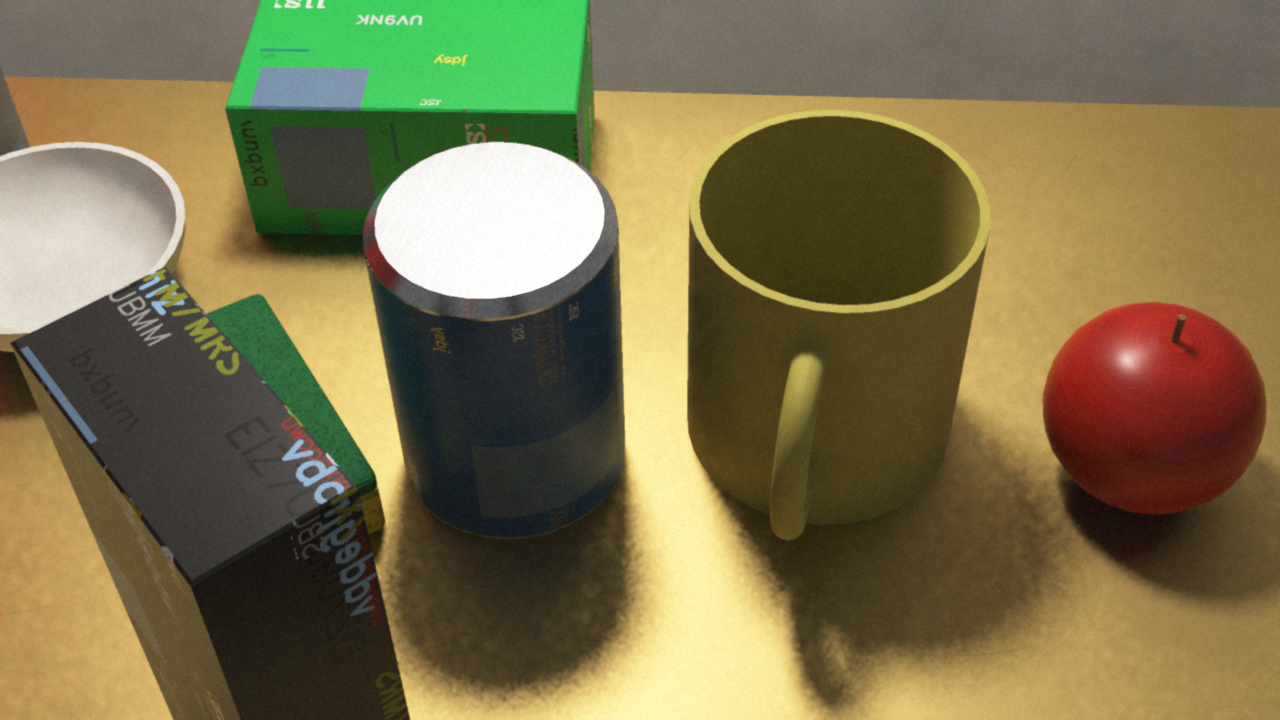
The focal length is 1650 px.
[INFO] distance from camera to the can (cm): 46.0
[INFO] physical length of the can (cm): 12.6
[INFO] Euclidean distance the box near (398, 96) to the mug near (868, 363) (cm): 21.1
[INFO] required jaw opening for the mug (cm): 8.6
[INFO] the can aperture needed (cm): 7.1
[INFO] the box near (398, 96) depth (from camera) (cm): 59.1
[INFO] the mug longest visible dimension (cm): 13.2
